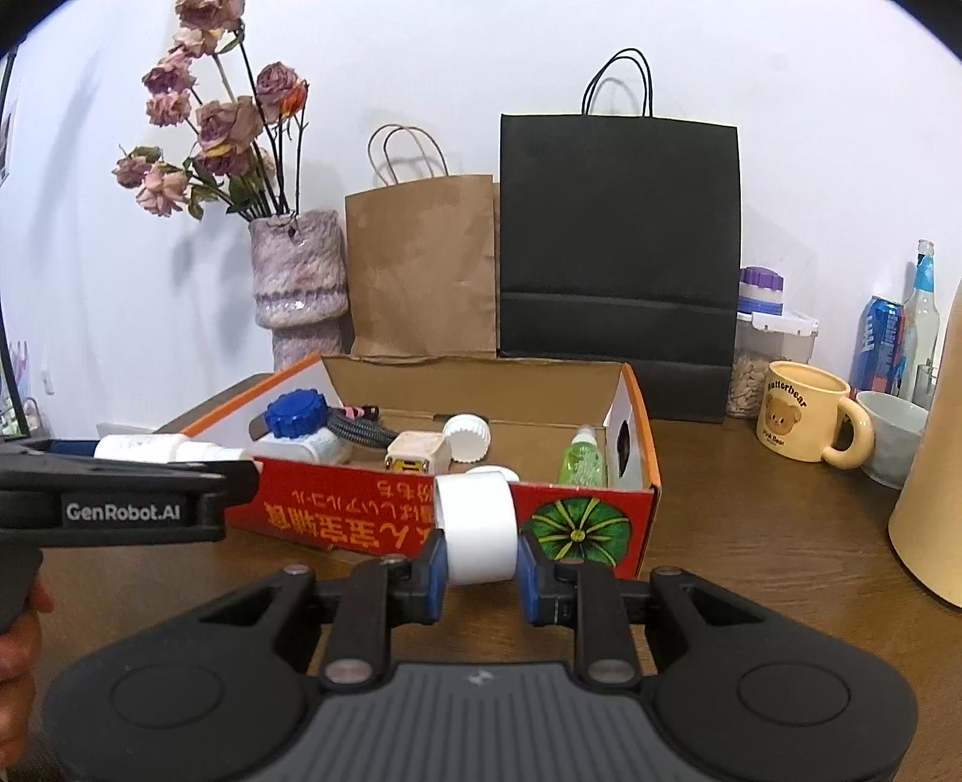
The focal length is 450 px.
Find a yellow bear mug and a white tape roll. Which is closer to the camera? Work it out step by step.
Yellow bear mug: at (806, 403), depth ≈ 34.3 cm
White tape roll: at (472, 506), depth ≈ 14.2 cm
Comparison: 14.2 < 34.3
Closer: white tape roll
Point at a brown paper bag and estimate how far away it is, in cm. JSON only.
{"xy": [422, 286], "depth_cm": 51.9}
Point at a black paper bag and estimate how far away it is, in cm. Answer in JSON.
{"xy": [623, 213], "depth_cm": 39.6}
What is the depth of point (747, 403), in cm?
44.8
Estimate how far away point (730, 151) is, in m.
0.33
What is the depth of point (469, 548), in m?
0.14
